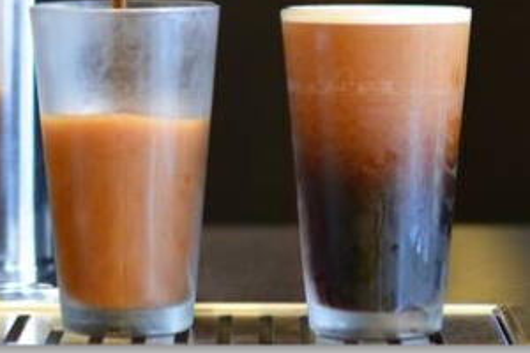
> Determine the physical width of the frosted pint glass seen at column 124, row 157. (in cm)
About 7.3 cm.
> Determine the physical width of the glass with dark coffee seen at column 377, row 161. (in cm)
About 7.2 cm.
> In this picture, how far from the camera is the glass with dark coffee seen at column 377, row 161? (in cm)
About 136.5 cm.
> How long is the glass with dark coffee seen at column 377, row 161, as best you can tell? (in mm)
About 151 mm.
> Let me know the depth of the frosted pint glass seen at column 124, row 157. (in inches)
About 53.9 in.
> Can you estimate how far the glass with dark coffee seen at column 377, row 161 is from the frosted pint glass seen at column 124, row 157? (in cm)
About 11.4 cm.
